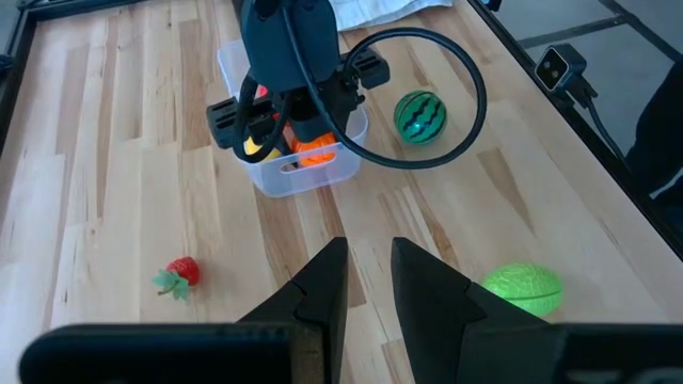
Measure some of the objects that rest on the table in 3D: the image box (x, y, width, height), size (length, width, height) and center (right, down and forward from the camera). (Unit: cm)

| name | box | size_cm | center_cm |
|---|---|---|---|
| red toy strawberry | [153, 256, 48, 44] | [4.2, 2.8, 3.1] | [-15.9, 8.8, 34.5] |

